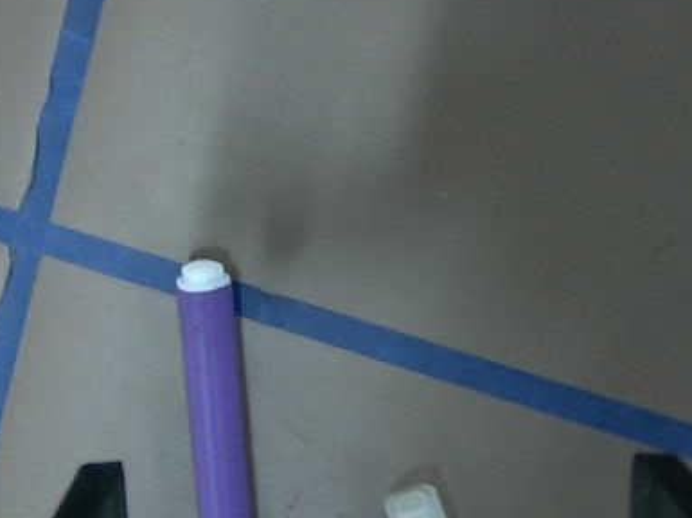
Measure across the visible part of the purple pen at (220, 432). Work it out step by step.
True size ≈ 1.5 cm
Edges: (192, 435), (245, 430)
Size in the image = √((245 − 192)² + (435 − 430)²) = 53 px
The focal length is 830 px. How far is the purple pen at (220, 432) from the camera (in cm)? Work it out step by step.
Depth = focal length × true size ÷ size in the image = 830 × 1.5 ÷ 53 = 23.5 cm
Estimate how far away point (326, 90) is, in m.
0.228
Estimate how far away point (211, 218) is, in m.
0.235
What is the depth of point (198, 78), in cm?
23.0
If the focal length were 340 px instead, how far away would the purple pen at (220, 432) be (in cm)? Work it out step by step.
Depth = focal length × true size ÷ size in the image = 340 × 1.5 ÷ 53 = 9.6 cm
